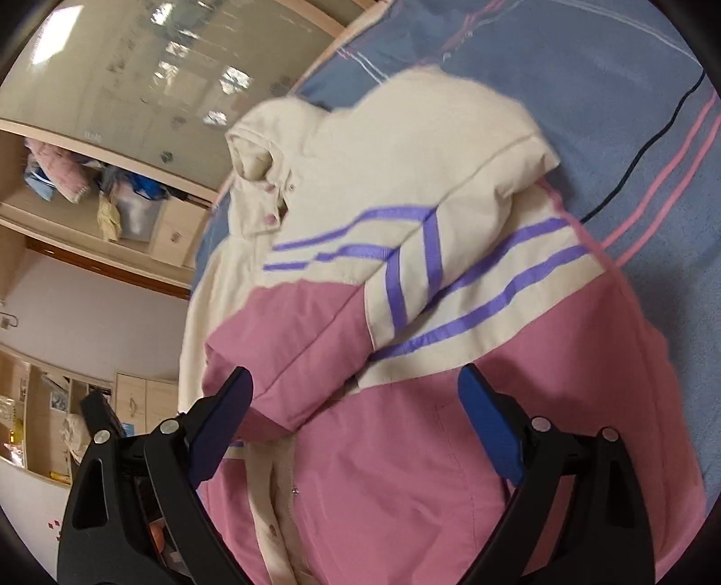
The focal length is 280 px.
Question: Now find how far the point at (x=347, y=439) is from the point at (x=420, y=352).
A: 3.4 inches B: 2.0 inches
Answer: A

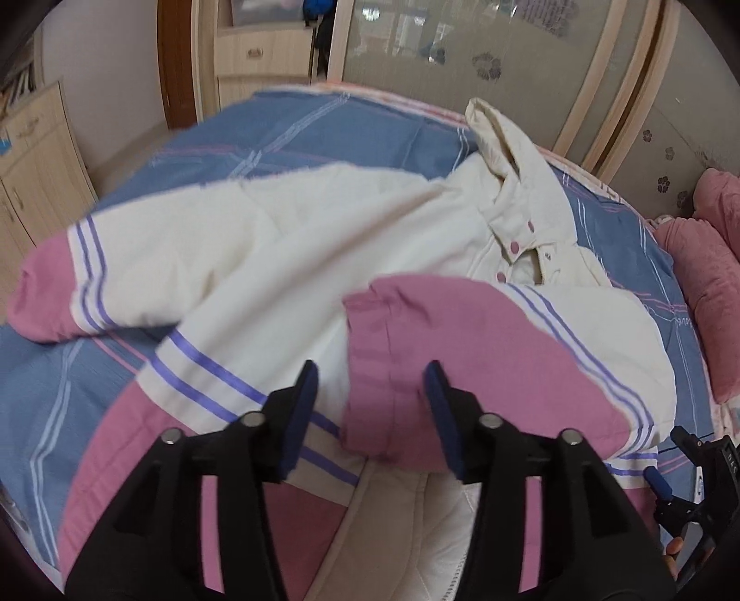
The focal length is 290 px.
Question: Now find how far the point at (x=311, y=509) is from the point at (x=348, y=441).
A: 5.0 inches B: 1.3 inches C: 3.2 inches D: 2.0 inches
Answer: D

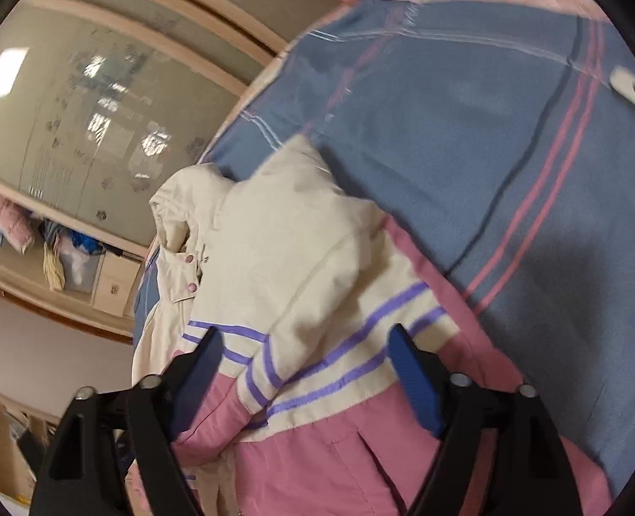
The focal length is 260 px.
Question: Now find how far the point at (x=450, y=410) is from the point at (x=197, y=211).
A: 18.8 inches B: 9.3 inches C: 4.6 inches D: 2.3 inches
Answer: A

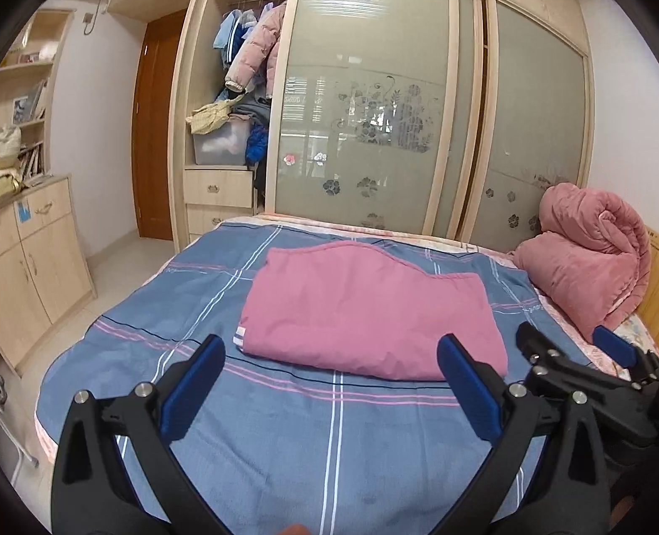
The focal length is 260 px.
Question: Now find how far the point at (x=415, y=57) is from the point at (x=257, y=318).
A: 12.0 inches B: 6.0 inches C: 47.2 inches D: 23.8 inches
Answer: C

